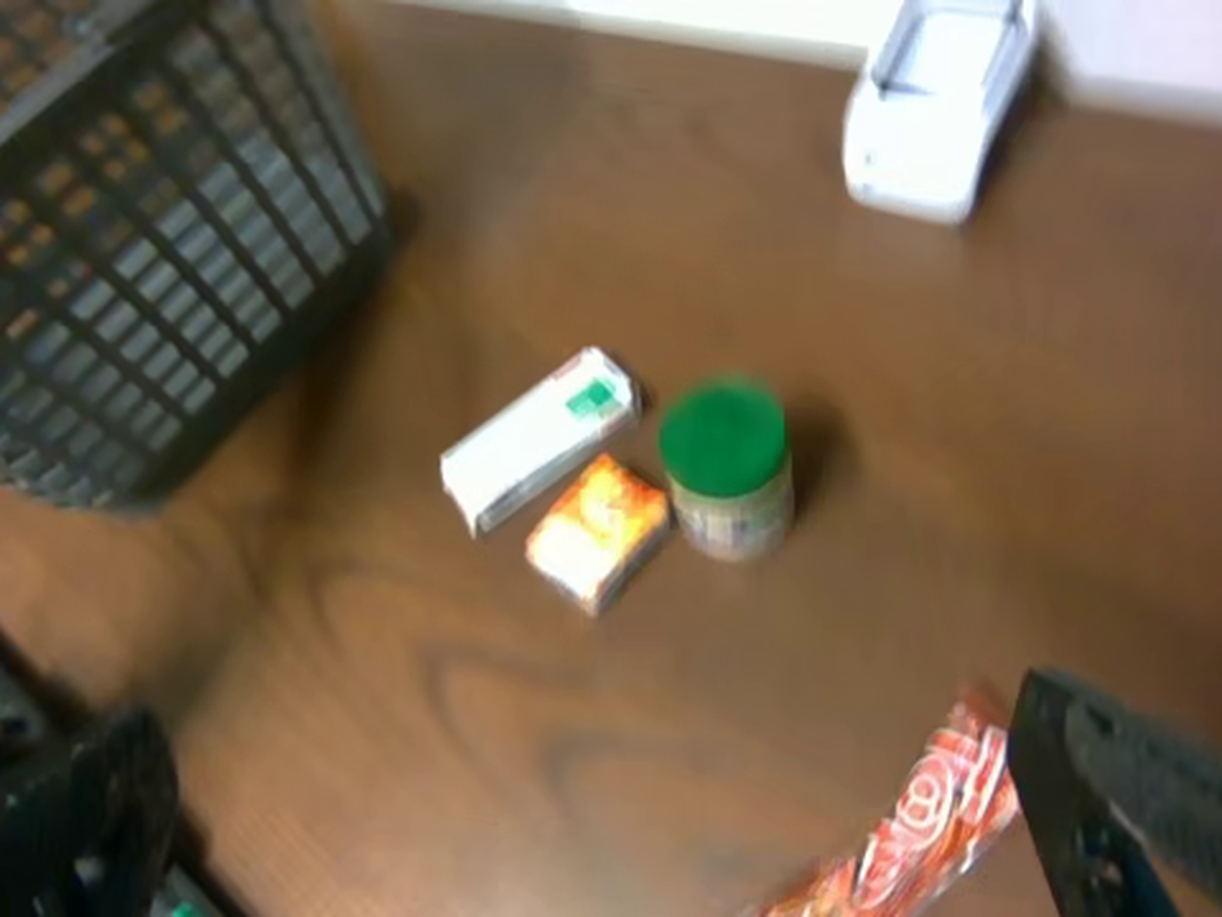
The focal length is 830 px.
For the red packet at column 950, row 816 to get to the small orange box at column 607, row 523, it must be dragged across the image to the left.
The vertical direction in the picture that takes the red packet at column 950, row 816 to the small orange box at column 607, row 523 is up.
